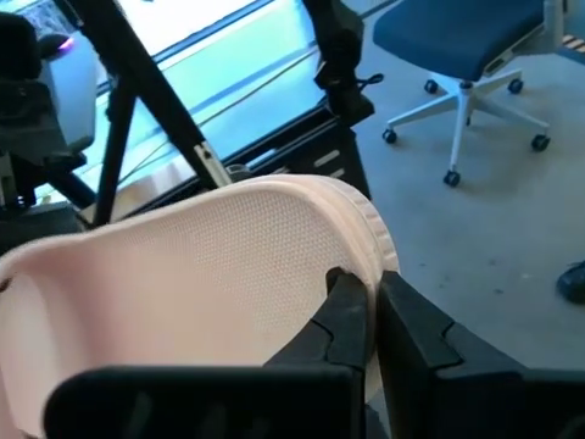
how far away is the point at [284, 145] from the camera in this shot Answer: Roughly 643 millimeters.
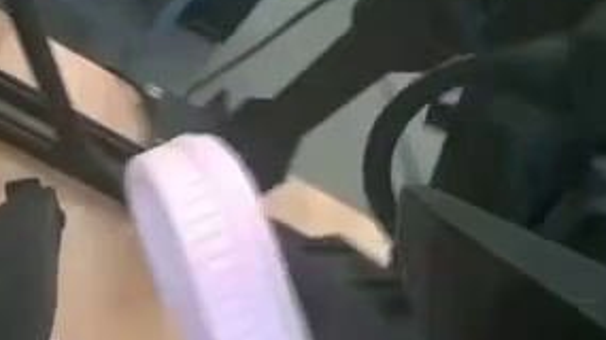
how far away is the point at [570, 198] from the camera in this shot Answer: Roughly 239 millimeters.
